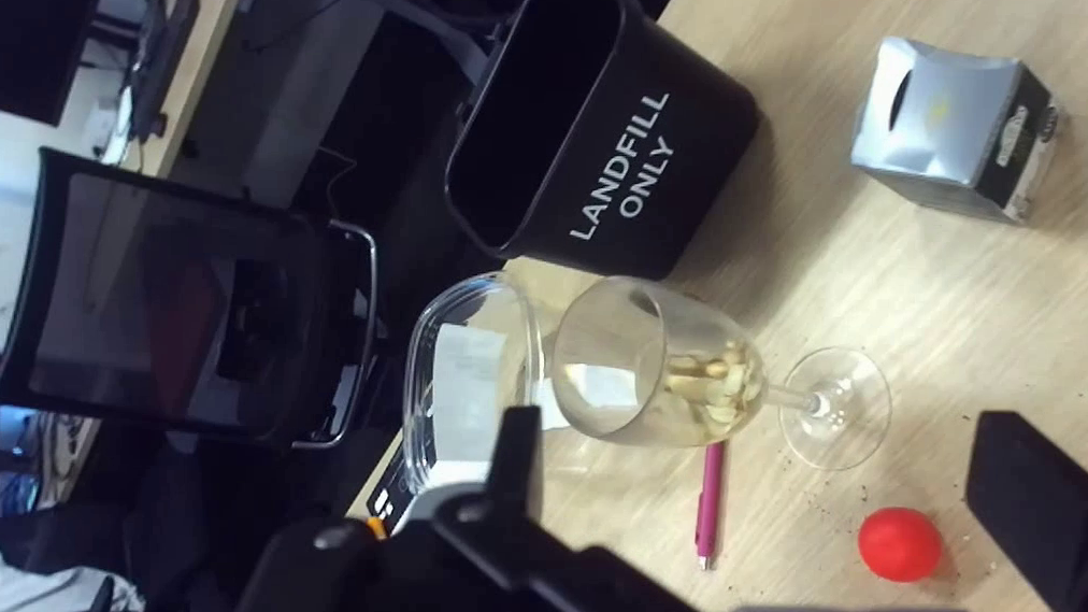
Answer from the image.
[request] narrower than 7.9 centimeters, the black bin at 612,123?
[reply] No.
[request] If I'm looking through this camera, how far away is the pink pen at 707,507? Measure in cm. Just the number.
[reply] 57.2
